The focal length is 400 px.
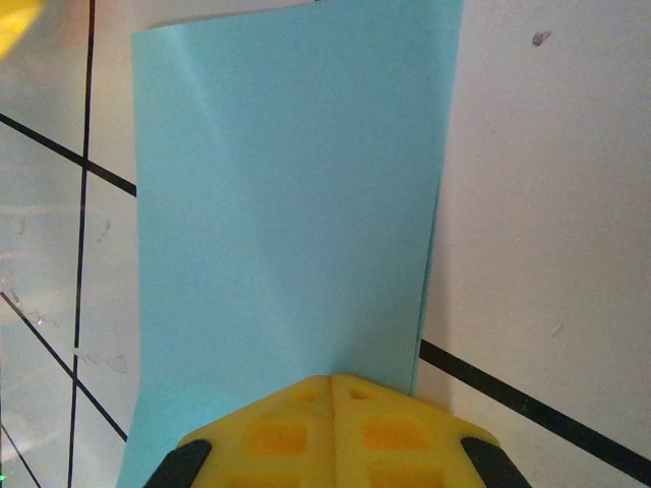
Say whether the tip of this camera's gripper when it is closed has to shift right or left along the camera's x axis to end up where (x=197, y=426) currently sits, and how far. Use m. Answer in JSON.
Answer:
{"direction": "left", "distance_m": 0.039}

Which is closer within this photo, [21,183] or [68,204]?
[68,204]

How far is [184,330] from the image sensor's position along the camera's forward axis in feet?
0.371

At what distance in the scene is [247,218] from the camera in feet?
0.301

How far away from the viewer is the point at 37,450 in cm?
20.7

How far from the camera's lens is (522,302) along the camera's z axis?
2.38 inches

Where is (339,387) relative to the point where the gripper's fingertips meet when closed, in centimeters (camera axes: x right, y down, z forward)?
(0.1, -0.7, -1.3)

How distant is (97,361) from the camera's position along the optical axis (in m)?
0.149

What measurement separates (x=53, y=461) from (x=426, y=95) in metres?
0.236

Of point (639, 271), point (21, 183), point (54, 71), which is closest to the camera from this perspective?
point (639, 271)

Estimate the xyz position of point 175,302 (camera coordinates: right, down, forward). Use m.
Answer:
(-0.042, 0.015, 0.114)

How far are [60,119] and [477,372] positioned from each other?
6.01 inches

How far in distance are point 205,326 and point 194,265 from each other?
0.054ft

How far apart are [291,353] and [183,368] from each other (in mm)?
44

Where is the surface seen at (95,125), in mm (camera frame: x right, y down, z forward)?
(-72, -39, 125)

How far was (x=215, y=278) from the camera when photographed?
0.333 ft

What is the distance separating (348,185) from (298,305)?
0.028 meters

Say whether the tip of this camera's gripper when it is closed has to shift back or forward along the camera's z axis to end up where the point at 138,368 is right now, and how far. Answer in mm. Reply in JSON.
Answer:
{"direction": "forward", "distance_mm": 39}

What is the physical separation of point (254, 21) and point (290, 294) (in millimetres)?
57

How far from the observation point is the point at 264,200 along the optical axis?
0.288ft

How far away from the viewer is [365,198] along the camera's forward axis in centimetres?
7.3

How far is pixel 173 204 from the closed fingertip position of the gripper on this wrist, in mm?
64

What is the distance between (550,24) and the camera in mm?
53

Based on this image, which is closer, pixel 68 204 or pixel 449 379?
pixel 449 379

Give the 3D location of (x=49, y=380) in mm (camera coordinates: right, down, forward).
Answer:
(-127, 61, 182)

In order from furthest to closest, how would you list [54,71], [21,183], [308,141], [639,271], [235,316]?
[21,183]
[54,71]
[235,316]
[308,141]
[639,271]
